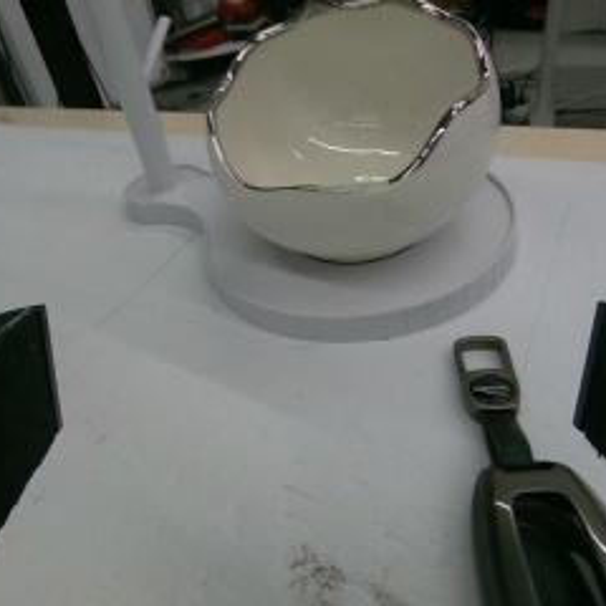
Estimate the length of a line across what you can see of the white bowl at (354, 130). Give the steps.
Real size ≈ 12.7 cm
Edges: (210, 131), (493, 131)
Size in the image = 493 − 210 = 283 px
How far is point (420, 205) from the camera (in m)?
0.227
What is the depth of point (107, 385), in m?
0.261
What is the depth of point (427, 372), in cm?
23.2
